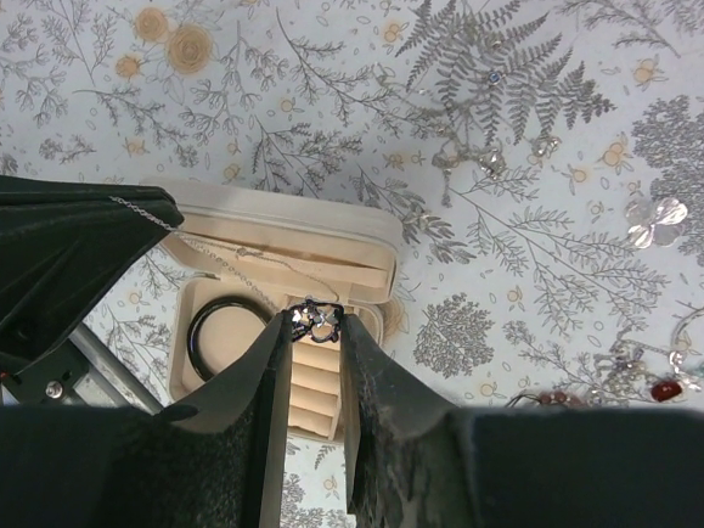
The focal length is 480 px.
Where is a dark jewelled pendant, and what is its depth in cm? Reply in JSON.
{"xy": [664, 391], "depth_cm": 32.5}
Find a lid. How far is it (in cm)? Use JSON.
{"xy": [297, 254], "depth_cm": 31.3}
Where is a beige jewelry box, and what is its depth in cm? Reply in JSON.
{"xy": [341, 245], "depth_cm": 26.7}
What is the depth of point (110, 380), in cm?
40.6
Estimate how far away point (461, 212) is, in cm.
35.1
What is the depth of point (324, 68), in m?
0.365
